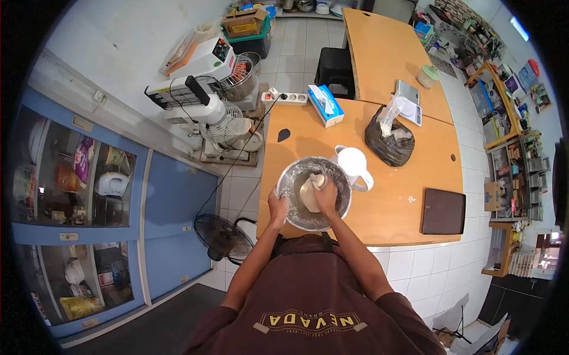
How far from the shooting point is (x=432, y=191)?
0.723 metres

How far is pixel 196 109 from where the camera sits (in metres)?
0.932

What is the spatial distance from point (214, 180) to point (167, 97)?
821 millimetres

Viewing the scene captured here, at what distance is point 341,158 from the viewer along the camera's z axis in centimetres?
59.9

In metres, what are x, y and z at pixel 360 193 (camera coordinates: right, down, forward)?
(0.319, 0.043, 0.765)

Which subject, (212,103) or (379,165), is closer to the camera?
(379,165)

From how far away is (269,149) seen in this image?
2.771 ft

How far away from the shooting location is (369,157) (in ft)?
2.633

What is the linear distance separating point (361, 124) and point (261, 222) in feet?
2.190

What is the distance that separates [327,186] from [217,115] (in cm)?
84.2

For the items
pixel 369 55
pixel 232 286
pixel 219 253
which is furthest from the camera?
pixel 219 253

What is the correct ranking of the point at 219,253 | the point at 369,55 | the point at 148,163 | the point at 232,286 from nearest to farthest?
the point at 232,286, the point at 148,163, the point at 369,55, the point at 219,253

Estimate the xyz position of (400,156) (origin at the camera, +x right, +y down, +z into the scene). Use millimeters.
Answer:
(517, -126, 716)

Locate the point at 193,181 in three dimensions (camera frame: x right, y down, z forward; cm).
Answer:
(-66.0, -1.7, 115.5)

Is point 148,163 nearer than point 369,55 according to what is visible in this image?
Yes

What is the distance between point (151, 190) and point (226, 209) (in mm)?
855

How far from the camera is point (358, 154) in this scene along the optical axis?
594 millimetres

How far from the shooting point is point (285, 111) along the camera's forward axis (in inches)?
33.57

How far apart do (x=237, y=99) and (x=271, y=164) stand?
984 mm

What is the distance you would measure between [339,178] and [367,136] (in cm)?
33.2

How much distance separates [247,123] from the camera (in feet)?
4.042

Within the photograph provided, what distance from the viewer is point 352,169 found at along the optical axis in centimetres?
58.9
